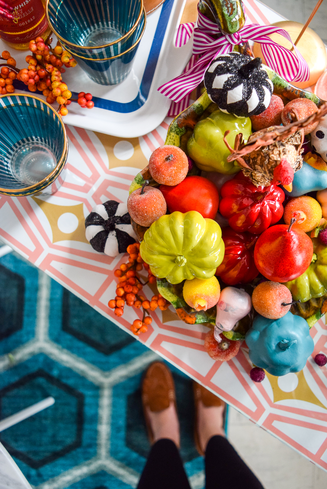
Q1. How much jaw opening does the teal blue pumpkin at 279,343 require? Answer in mm. Digits only.
A1. 78

Q2. Please give distance of the pink and white striped ribbon bow at 227,45 from the glittered black and white pumpkin at 238,84. Answer in mm. Digits only.
A2. 114

Q3. how wide the brown leather loafer at 157,391 is? Answer in mm. Digits only.
A3. 74

Q4. Estimate the distance that separates the brown leather loafer at 157,391 and the teal blue pumpkin at 279,343. Answer in mm. Digits only.
A4. 523

Q5. Find which of the pink and white striped ribbon bow at 227,45 and the glittered black and white pumpkin at 238,84 lies farther from the camera.
A5. pink and white striped ribbon bow

Q6. the brown leather loafer at 157,391 vs the chartreuse glossy pumpkin at 182,247, which is further away
A6. brown leather loafer

